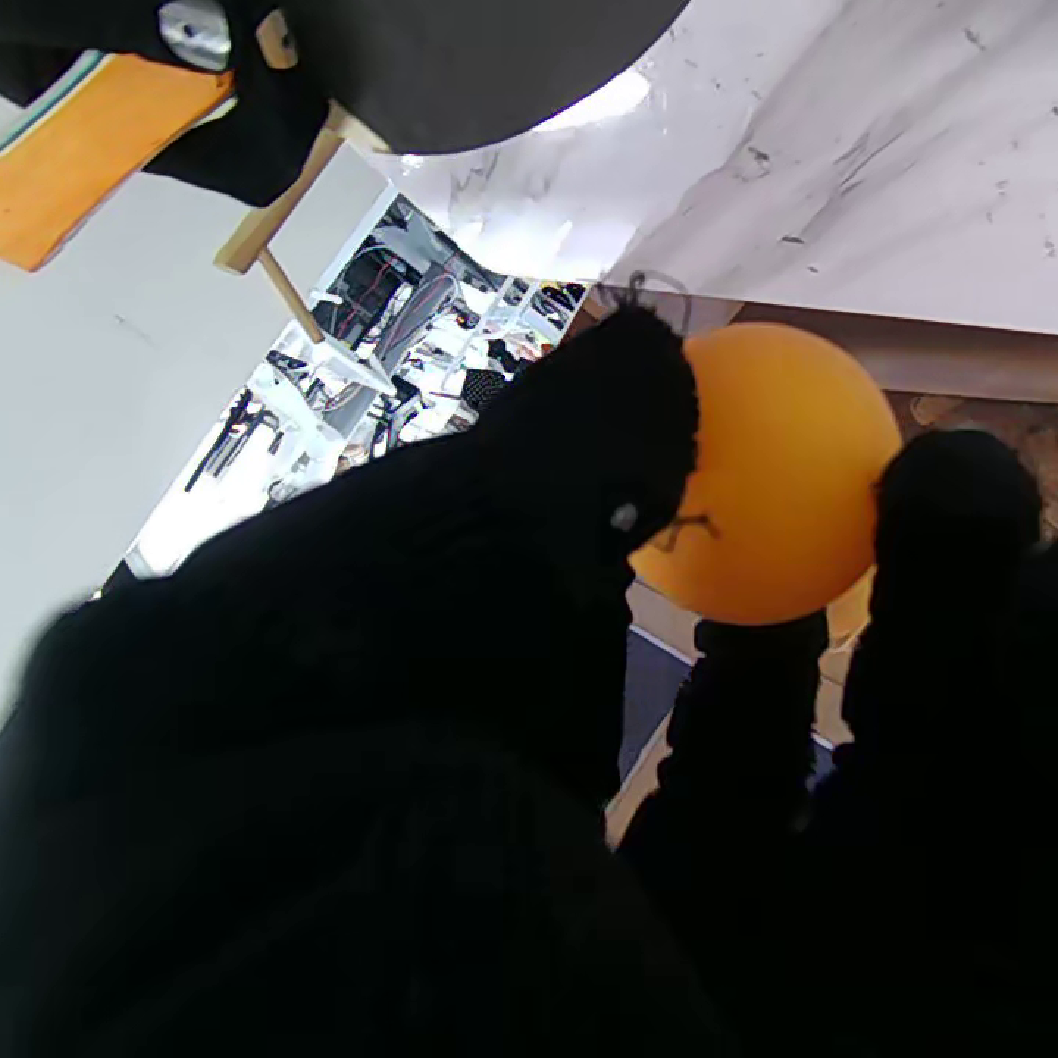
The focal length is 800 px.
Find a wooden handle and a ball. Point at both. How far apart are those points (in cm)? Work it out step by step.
Wooden handle: pixel (124, 100), depth ~ 20.1 cm
Ball: pixel (757, 556), depth ~ 11.5 cm
Offset across the image ~ 18.6 cm
Depth offset = 20.1 - 11.5 = 8.6 cm
Distance = sqrt(offset across the image**2 + depth offset**2) = sqrt(18.6**2 + 8.6**2) = 20.5 cm
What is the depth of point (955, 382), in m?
0.583
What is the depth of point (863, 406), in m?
0.116
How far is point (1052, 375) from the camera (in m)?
0.521
